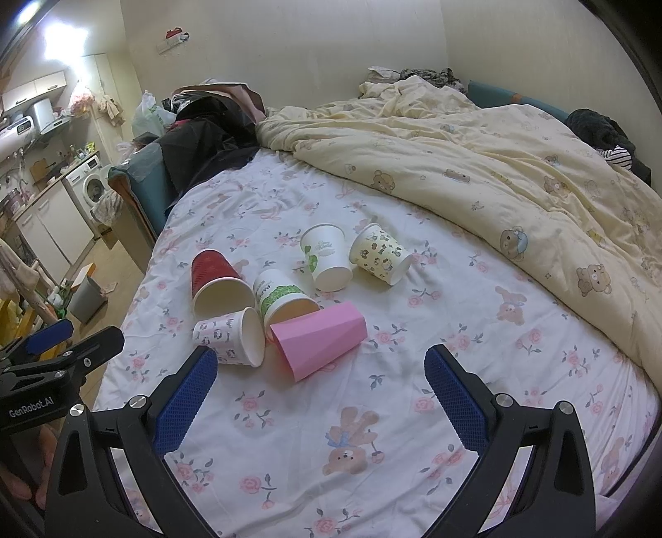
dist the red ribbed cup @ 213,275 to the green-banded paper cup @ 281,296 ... 0.095 meters.
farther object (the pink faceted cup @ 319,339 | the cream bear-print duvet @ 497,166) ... The cream bear-print duvet.
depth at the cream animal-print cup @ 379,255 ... 0.332 meters.
